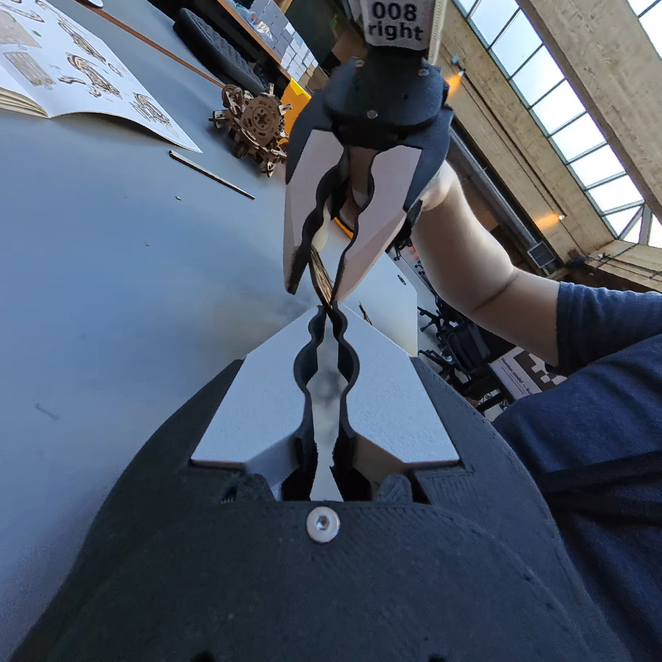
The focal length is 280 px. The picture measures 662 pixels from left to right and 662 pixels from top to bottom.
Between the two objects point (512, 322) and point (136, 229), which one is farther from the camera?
point (512, 322)

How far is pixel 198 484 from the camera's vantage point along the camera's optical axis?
60mm

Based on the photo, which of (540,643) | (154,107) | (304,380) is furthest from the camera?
(154,107)

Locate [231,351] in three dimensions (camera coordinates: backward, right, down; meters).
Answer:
(-0.177, -0.064, 0.013)

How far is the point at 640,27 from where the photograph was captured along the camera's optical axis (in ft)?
9.245

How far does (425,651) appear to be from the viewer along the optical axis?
1.47 inches

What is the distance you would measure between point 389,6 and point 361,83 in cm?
3.3

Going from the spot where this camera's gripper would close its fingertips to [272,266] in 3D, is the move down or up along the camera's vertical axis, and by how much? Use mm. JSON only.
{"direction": "up", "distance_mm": 50}

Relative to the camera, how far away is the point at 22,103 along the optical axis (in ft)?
0.532

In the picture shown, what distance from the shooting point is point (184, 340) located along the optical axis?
15.7 centimetres

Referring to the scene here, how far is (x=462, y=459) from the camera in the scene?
0.065 metres

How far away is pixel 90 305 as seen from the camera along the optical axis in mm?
132

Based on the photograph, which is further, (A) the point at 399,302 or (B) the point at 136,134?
(A) the point at 399,302

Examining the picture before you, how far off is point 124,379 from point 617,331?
0.453 metres

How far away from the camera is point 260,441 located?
6.9 centimetres

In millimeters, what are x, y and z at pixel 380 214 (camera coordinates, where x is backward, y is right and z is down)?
(-153, 27, -64)

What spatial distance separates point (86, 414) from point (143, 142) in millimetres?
243

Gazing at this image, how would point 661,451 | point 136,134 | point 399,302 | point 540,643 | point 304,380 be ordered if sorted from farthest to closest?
point 399,302 > point 136,134 > point 661,451 > point 304,380 > point 540,643

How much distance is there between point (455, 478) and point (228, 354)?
0.147 meters

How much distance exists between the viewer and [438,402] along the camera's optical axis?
0.079 m

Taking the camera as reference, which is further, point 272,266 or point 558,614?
point 272,266

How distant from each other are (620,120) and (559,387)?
15.646ft

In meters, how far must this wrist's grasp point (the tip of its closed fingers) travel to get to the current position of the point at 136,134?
0.241

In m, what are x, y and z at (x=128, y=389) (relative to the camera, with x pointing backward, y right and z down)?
(-0.123, -0.090, 0.026)

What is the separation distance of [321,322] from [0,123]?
20.9 centimetres

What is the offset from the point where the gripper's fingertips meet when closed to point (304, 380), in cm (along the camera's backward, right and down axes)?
(5.1, -0.9, 3.3)

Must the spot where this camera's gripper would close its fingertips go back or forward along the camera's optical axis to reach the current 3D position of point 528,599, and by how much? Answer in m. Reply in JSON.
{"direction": "back", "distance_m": 0.111}
